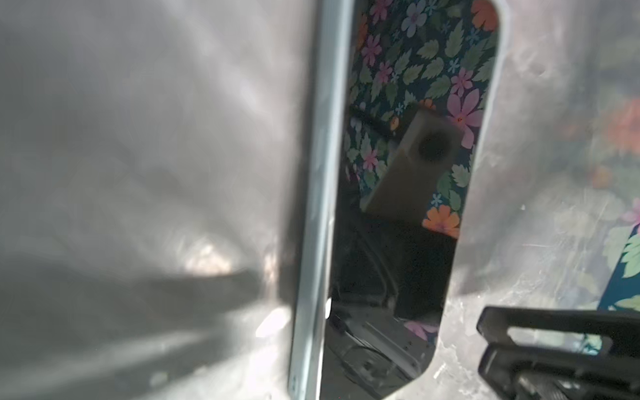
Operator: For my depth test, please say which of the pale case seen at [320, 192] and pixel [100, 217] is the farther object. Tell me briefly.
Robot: The pale case seen at [320, 192] sits farther back.
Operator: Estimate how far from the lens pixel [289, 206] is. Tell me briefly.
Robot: Somewhere near 4.0 in.
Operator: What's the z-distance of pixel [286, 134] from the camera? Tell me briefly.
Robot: Somewhere near 3.7 in.
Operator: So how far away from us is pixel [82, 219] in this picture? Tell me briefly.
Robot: 2.9 in.
